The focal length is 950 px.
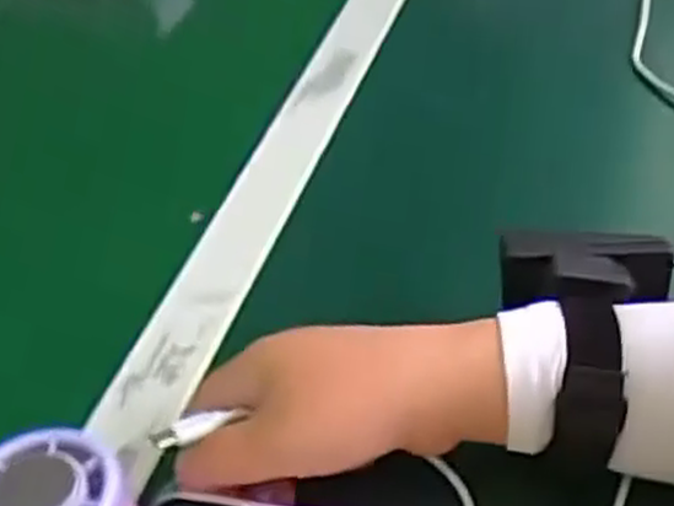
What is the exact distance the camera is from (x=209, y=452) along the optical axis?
14.41 inches

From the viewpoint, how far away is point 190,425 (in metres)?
0.36

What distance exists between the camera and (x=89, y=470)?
0.36m

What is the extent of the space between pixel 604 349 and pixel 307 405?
0.365 feet

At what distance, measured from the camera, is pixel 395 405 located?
34.9 centimetres

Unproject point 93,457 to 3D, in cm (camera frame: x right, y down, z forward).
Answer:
(-8.6, 7.4, 35.9)

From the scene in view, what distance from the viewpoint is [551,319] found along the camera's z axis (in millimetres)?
345

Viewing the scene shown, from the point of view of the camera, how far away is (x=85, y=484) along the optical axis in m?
0.36

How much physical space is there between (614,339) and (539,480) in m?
0.07

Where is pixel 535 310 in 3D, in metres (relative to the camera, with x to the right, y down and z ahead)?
(0.075, 0.022, 0.351)

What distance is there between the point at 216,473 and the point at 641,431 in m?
0.16

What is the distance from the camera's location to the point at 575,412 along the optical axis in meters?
0.33

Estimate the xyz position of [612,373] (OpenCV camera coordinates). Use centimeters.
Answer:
(9.8, 4.3, 32.6)

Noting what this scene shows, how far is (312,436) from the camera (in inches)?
13.85

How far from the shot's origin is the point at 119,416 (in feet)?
1.45
